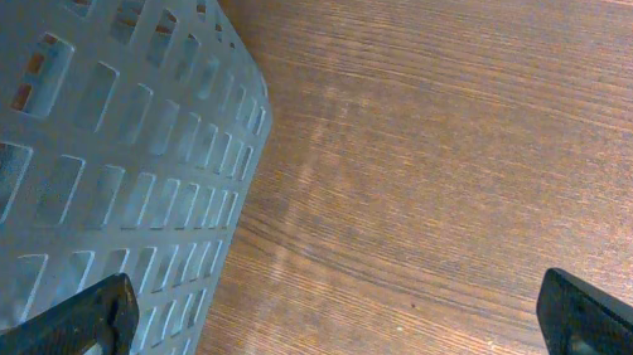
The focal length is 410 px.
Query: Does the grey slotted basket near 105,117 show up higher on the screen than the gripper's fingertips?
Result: Yes.
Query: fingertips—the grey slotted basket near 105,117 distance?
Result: Approximately 122 millimeters.
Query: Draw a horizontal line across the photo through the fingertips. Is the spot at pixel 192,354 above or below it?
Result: Below.
